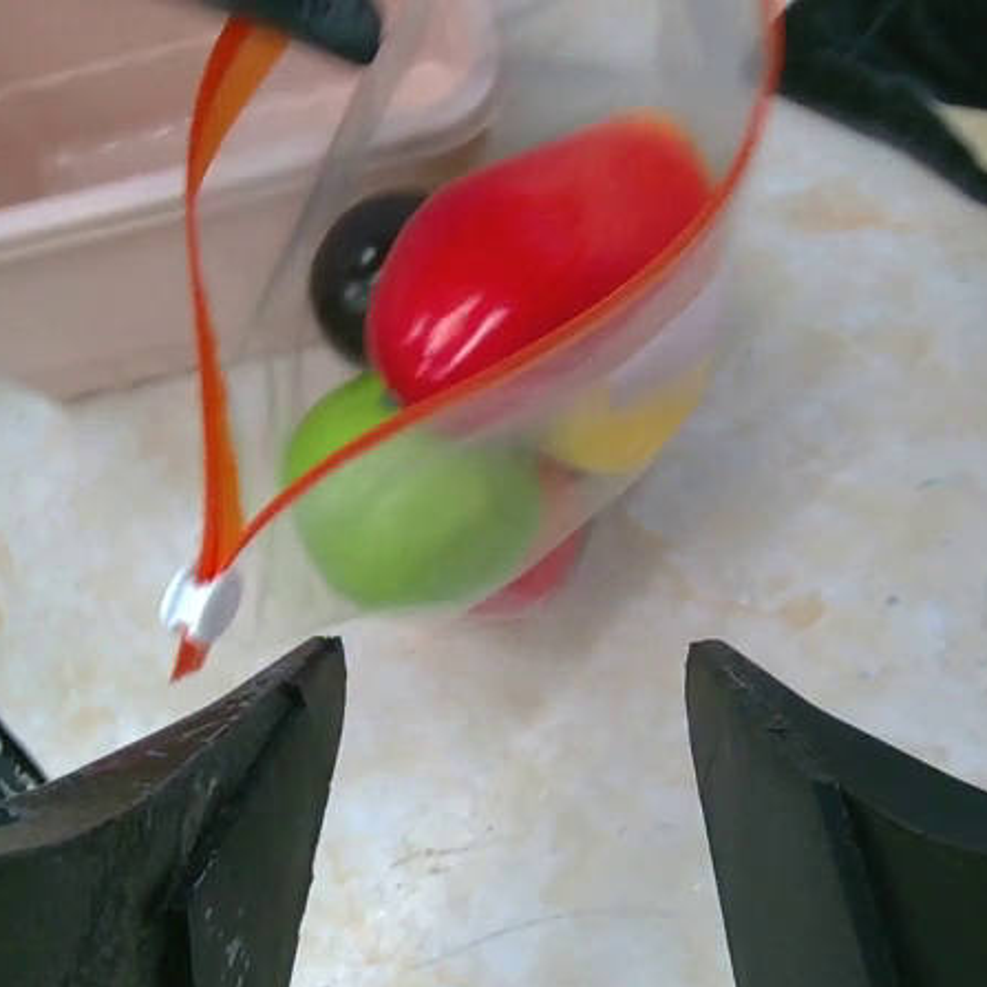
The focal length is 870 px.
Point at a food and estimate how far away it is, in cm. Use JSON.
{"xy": [522, 243], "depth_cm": 21.5}
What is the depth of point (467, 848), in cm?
35.4
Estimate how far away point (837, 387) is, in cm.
40.1
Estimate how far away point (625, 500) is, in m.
0.395
